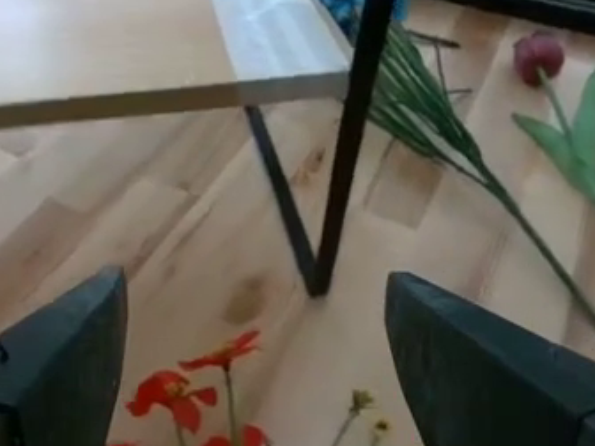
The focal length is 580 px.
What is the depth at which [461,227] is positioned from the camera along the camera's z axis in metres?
0.38

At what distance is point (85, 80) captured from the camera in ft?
0.68

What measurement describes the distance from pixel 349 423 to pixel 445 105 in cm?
22.7

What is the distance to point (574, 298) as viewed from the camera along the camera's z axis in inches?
13.76

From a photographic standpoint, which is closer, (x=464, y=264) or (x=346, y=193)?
(x=346, y=193)

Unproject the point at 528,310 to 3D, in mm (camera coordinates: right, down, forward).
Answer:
(125, 48, 340)

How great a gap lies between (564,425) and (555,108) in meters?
0.43

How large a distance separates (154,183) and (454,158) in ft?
0.68

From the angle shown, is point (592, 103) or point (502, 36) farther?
point (502, 36)

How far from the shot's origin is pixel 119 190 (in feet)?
1.21

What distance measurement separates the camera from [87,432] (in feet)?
0.27

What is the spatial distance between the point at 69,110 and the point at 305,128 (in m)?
0.25

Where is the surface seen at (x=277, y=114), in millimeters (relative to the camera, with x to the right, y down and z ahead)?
(-17, -83, 438)

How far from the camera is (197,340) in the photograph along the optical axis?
303 millimetres

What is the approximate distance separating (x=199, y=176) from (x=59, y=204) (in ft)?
0.31

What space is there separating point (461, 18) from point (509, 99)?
12.8cm

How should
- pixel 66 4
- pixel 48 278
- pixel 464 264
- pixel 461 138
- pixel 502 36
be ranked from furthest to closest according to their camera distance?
pixel 502 36 → pixel 461 138 → pixel 464 264 → pixel 48 278 → pixel 66 4

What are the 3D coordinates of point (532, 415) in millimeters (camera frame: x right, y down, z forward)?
(27, 23, 73)

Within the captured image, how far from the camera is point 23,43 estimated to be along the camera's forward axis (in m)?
0.22

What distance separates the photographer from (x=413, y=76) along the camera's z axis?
42.2cm

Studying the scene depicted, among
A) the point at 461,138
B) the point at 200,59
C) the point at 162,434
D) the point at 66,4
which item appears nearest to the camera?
the point at 200,59

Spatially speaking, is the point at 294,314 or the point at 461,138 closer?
the point at 294,314

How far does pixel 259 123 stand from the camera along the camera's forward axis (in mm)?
428
